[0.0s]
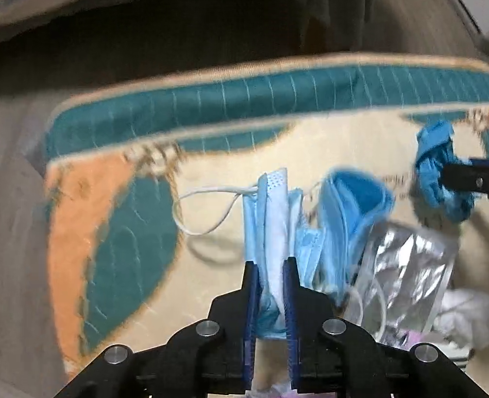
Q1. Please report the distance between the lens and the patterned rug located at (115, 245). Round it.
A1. 0.20 metres

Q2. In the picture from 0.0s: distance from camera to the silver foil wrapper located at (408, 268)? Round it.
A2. 0.16 metres

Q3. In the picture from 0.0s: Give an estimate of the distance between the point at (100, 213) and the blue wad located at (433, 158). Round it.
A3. 0.25 metres

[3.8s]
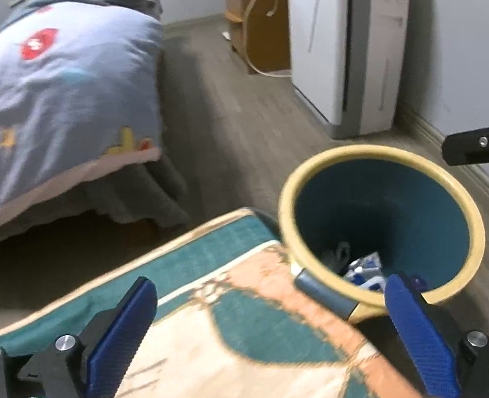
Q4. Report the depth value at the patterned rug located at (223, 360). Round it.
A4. 0.26 metres

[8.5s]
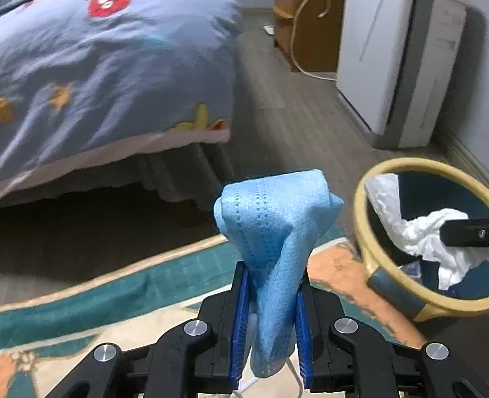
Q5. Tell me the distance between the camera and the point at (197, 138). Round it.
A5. 0.41 metres

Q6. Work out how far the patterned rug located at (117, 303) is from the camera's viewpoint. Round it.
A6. 0.29 metres

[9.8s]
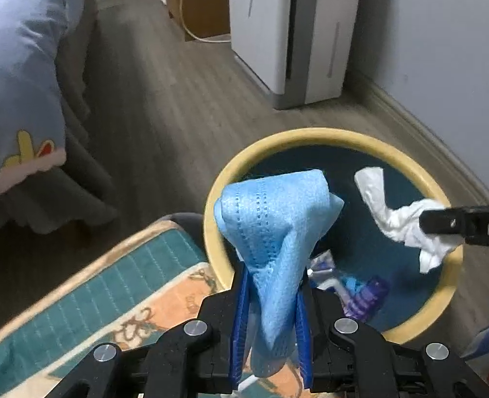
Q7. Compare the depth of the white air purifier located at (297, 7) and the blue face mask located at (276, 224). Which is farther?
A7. The white air purifier

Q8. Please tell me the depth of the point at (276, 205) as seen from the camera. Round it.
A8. 0.10 metres

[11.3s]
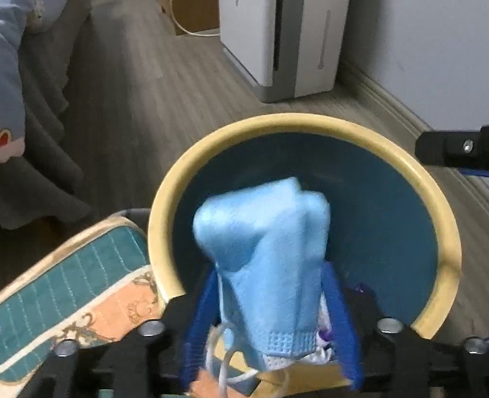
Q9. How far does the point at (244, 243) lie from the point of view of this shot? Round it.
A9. 0.11 metres

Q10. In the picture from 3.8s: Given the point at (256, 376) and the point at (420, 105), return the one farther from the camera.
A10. The point at (420, 105)

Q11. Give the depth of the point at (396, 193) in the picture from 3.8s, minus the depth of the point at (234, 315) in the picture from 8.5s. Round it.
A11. 0.35 metres

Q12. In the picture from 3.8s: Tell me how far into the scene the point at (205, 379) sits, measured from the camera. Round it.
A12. 0.24 metres

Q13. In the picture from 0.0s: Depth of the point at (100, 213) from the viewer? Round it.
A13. 0.21 metres

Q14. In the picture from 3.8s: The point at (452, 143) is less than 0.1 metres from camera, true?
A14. No

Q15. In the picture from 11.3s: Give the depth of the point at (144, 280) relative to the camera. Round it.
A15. 0.22 metres

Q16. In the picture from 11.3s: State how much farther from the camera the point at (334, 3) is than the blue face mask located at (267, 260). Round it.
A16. 0.49 metres

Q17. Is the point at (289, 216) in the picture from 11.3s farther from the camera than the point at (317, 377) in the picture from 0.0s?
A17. Yes

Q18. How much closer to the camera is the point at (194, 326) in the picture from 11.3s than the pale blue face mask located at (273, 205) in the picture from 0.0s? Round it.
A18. 0.06 metres

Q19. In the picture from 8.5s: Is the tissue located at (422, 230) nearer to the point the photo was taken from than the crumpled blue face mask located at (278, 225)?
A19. No

